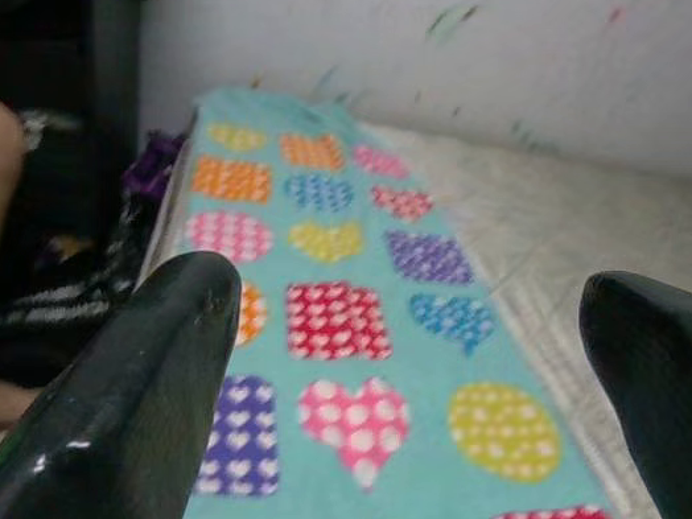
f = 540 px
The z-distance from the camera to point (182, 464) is 7.6 cm.
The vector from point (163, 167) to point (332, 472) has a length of 87.0 cm.
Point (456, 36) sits 129.8 cm from the camera.
